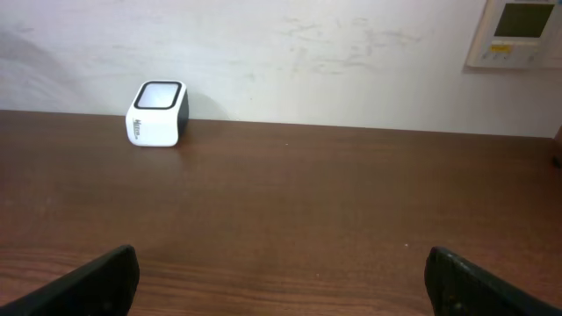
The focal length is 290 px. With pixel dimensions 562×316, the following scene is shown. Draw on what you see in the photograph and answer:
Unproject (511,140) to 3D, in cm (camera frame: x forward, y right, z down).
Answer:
(59.6, 49.3, -3.6)

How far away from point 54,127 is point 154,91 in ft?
0.760

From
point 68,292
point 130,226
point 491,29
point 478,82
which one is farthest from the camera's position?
point 478,82

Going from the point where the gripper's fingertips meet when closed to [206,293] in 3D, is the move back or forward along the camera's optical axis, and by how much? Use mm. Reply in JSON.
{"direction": "forward", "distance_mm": 174}

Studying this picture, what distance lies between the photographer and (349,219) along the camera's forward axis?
0.366m

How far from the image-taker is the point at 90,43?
22.47 inches

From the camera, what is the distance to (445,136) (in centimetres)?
60.3

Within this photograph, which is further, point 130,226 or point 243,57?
point 243,57

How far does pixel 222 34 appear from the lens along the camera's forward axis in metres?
0.551

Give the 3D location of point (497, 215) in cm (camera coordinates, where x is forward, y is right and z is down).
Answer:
(38.3, 29.7, 8.0)

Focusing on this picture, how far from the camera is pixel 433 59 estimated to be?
1.800ft

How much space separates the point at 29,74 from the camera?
608mm

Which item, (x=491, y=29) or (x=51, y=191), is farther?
(x=491, y=29)

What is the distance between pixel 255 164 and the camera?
477 millimetres

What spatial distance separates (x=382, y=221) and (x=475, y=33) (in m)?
0.415

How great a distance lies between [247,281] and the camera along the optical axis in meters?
0.282

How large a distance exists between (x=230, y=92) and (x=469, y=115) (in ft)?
1.671

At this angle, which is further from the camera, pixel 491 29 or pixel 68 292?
pixel 491 29

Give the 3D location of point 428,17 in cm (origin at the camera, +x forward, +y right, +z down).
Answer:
(51.4, 27.2, -25.4)

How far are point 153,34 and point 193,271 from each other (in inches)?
18.71

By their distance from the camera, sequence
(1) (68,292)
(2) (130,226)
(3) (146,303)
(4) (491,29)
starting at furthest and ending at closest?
(4) (491,29) → (2) (130,226) → (3) (146,303) → (1) (68,292)

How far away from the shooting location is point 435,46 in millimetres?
538

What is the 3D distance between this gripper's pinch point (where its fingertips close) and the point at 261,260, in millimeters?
225

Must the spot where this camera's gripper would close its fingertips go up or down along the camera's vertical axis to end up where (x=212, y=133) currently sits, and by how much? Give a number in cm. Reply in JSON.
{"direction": "up", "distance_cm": 8.1}

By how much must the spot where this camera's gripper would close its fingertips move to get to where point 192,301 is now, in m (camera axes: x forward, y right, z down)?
(0.167, -0.079, 0.099)

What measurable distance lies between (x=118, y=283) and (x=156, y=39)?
581 millimetres

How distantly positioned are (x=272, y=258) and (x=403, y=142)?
0.392 metres
